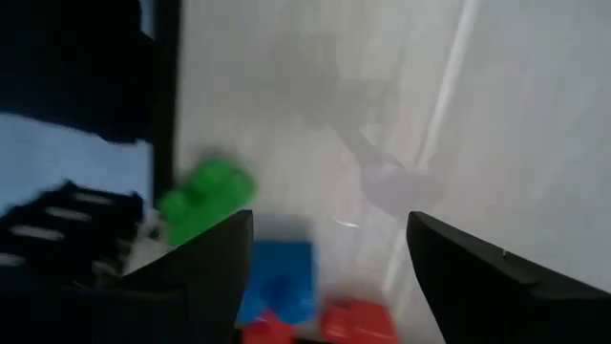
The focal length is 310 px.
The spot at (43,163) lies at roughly 23.5 cm from the camera.
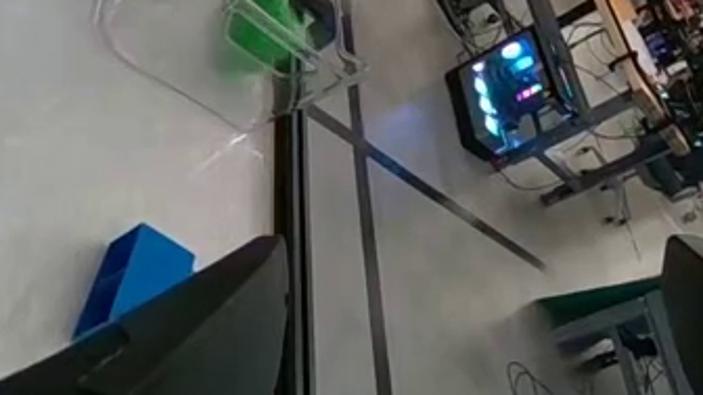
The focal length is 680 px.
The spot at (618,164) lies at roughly 345.8 cm from the camera.
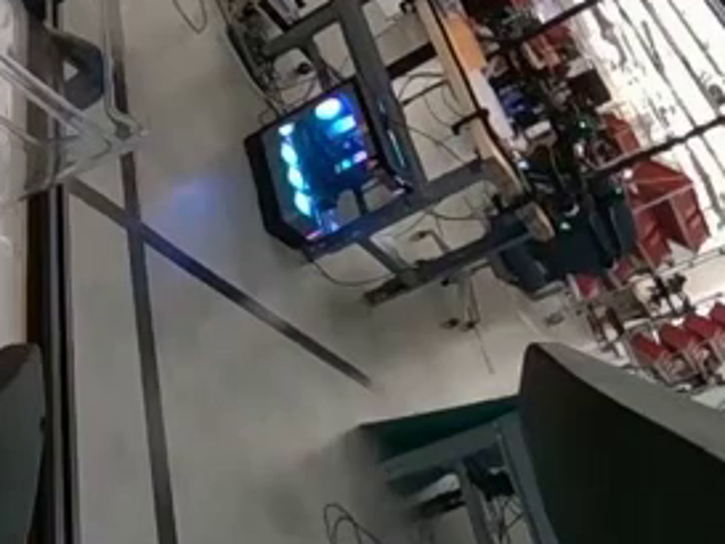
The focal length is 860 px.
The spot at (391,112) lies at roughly 333.2 cm from the camera.
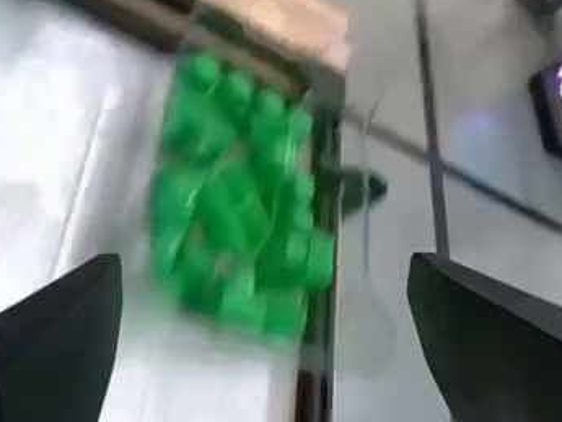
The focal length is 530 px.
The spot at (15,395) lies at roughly 5.9 cm from the camera.
